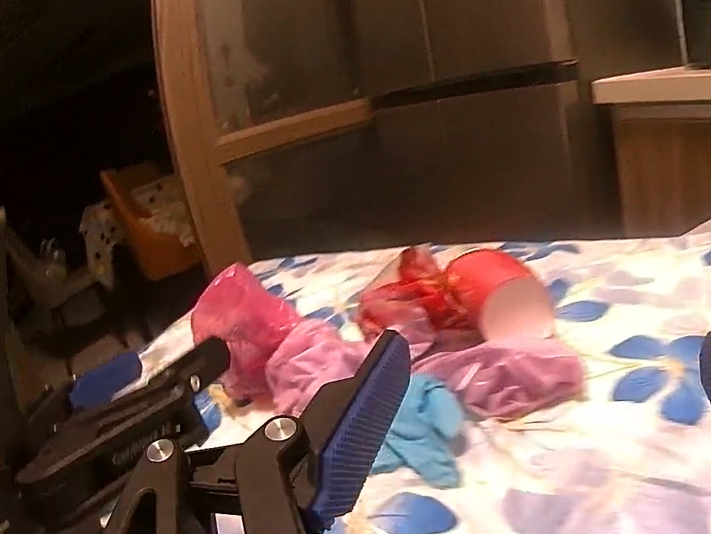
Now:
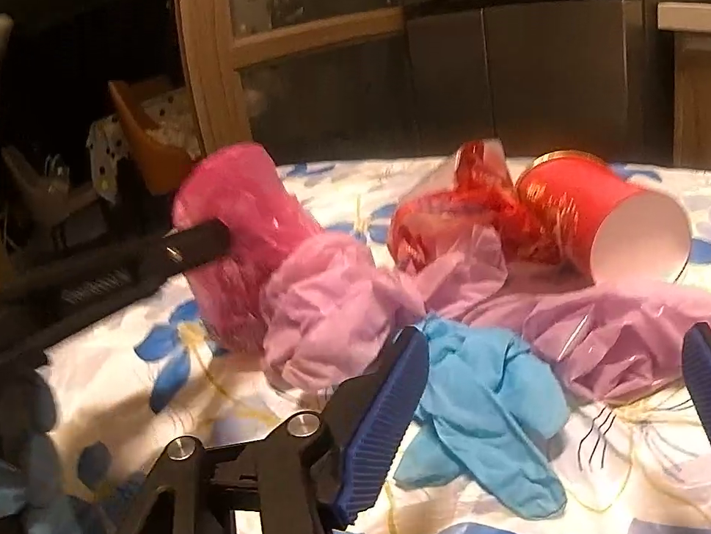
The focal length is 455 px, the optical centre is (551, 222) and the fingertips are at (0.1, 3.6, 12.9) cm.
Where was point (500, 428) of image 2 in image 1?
[422, 433]
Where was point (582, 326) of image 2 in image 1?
[474, 369]
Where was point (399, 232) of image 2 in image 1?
[363, 314]
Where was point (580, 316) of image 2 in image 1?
[473, 363]
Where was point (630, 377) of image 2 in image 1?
[510, 401]
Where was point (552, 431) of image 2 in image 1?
[453, 434]
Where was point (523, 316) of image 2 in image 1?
[441, 364]
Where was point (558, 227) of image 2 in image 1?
[467, 304]
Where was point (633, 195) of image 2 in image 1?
[511, 278]
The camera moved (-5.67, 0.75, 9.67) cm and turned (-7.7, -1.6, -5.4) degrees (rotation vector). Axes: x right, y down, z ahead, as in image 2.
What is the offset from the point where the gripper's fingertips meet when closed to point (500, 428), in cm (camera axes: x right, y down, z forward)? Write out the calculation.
In image 1: (422, 433)
Lens distortion: too large to triangulate
Depth ≈ 14.6 cm
Right of the camera ≈ -1.8 cm
Down from the camera ≈ 7.2 cm
Offset = (right, down, depth) − fingertips = (-1.8, 7.2, 14.6) − (0.1, 3.6, 12.9) = (-1.9, 3.6, 1.7) cm
Would closing now pinch that exact spot? no
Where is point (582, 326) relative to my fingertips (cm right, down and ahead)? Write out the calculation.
In image 1: (474, 369)
Lens distortion: small
Corrected for the turn = (474, 369) rotated by (7.7, 1.6, 5.4) degrees = (479, 297)
Disparity in x = 479 − 582 = -103 px
Pixels from centre = 479 − 551 = -72 px
Depth = (focal length × move right − pixels from centre × move ahead) ÷ disparity = (455 × (-5.67) − (-72) × 9.67) ÷ (-103) = (-2579.85 − (-696.24)) ÷ (-103) = -1883.61 ÷ (-103) = 18.3 cm
Right of the camera = (x − centre x) × depth ÷ focal length = (582 − 551) × 18.3 ÷ 455 = 1.2 cm
Down from the camera = (y − centre y) × depth ÷ focal length = (326 − 222) × 18.3 ÷ 455 = 4.2 cm
Offset = (right, down, depth) − fingertips = (1.2, 4.2, 18.3) − (0.1, 3.6, 12.9) = (1.1, 0.6, 5.4) cm
Would closing now pinch that exact spot? no
